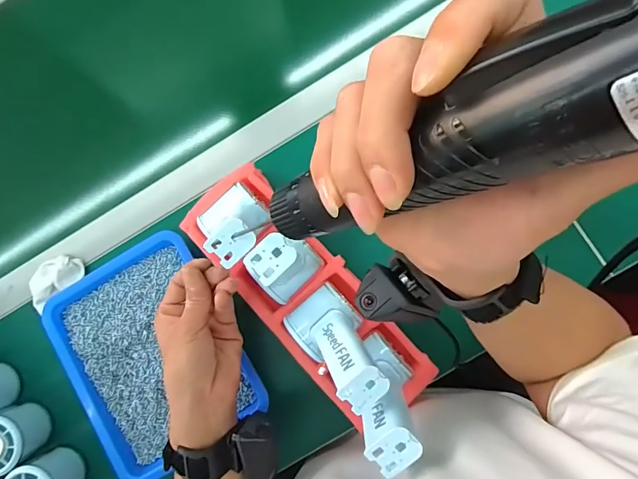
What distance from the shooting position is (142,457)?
42.6cm

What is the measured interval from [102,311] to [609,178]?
0.449m

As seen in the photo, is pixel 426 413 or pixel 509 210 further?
pixel 426 413

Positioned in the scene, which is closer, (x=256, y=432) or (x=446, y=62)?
(x=446, y=62)

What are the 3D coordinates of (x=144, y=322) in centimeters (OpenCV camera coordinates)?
(-18.4, 8.8, 43.3)

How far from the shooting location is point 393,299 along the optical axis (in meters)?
0.248

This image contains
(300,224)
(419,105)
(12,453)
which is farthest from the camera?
(12,453)

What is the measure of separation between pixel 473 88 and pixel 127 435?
458 millimetres

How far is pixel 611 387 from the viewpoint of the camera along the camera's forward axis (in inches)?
10.54

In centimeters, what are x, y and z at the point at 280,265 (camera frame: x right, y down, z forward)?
(-2.7, 1.8, 28.9)

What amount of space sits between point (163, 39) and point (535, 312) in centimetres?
119.1

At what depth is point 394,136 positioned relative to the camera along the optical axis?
14.6 cm

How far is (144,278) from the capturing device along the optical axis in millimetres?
436

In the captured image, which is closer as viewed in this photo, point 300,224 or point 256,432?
point 300,224

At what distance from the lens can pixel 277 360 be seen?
0.451m

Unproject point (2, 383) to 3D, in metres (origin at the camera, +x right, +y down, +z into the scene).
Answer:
(-0.340, 0.154, 0.433)

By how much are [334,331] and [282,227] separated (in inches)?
5.92

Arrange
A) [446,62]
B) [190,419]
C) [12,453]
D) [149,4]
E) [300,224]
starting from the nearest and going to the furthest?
[446,62] → [300,224] → [190,419] → [12,453] → [149,4]

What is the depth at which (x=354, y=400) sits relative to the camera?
0.940 ft

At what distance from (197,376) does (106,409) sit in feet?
0.519

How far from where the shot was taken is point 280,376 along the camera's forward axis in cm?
44.8

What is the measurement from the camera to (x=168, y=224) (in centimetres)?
45.2

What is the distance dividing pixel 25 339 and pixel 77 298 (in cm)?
9.2
